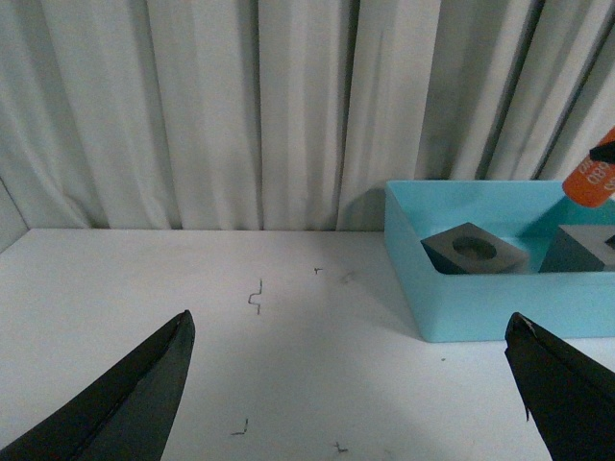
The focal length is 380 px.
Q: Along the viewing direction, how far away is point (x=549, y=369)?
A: approx. 0.084 m
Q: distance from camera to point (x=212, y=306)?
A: approx. 0.484 m
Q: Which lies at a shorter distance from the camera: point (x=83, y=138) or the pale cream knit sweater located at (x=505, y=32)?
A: I don't see the pale cream knit sweater anywhere in the frame.
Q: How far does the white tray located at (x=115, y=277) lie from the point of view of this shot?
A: This photo doesn't show any white tray.
